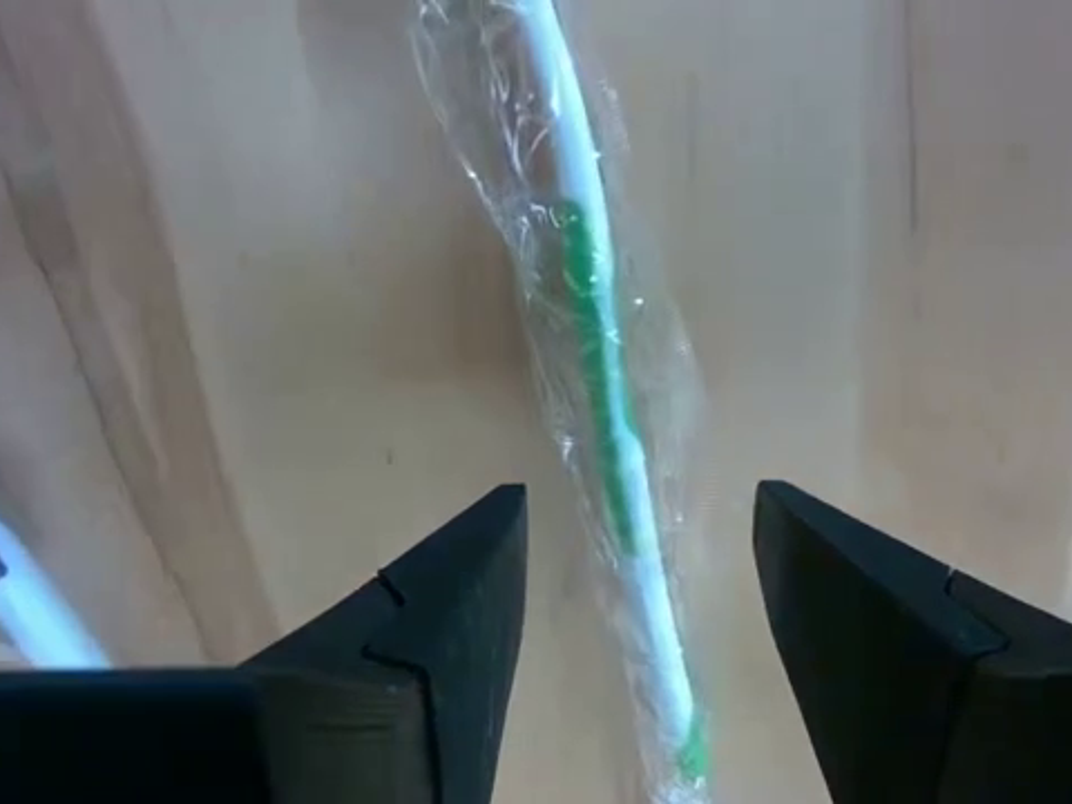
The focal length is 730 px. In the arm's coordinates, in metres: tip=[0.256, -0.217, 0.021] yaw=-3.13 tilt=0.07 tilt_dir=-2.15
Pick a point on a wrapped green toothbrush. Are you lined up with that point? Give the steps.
Wrapped green toothbrush: at (597, 380)
Where the gripper would land: (642, 460)
Offset right in the image: about -0.009 m
Offset up in the image: about 0.015 m
Image right, in the arm's axes = (cos(yaw), sin(yaw)) = (cos(-3.13), sin(-3.13)) = (-1.000, -0.012)
Image up, in the arm's axes = (-sin(yaw), cos(yaw)) = (0.012, -1.000)
Move = offset right * image right + offset up * image up = -0.009 * (-1.000, -0.012) + 0.015 * (0.012, -1.000) = (0.009, -0.015) m
Target = tip + move = (0.256, -0.217) + (0.009, -0.015) = (0.265, -0.232) m
Length of the move = sqrt(0.009^2 + (-0.015)^2) = 0.017 m
Lined up (within 0.02 m)? 0.017 < 0.02, so yes
